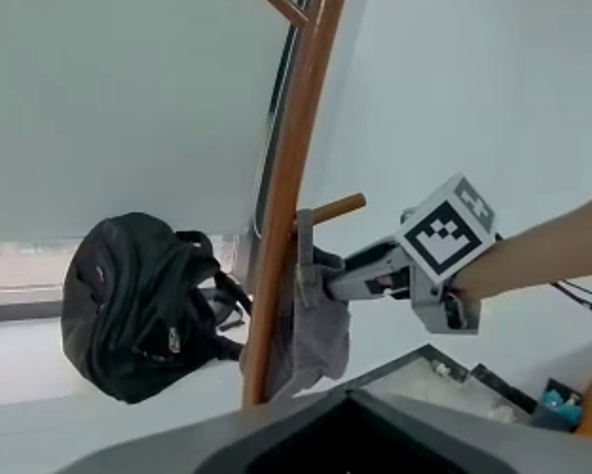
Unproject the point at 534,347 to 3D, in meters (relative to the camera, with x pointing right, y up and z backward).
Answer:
(1.063, -0.499, -0.964)

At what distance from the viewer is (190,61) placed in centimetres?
62.7

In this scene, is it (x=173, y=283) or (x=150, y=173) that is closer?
(x=173, y=283)

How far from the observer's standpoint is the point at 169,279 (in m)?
0.470

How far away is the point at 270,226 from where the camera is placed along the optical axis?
310 millimetres

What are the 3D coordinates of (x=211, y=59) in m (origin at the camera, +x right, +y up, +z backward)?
(-0.217, 0.435, -0.651)

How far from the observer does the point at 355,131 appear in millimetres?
648

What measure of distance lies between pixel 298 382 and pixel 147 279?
11.83 inches

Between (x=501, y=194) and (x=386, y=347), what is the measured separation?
0.934 metres

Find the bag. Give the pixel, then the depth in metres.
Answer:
[315, 327], 0.326 metres

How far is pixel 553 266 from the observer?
0.188 m

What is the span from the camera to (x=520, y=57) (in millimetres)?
1011

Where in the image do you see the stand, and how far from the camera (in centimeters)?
[302,148], 28.9 centimeters

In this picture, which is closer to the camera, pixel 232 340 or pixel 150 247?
pixel 150 247

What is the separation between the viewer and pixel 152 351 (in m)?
0.464

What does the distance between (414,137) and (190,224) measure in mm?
678

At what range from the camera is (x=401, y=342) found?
1.289 meters

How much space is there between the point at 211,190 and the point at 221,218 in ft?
0.286

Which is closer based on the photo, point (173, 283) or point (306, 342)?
point (306, 342)
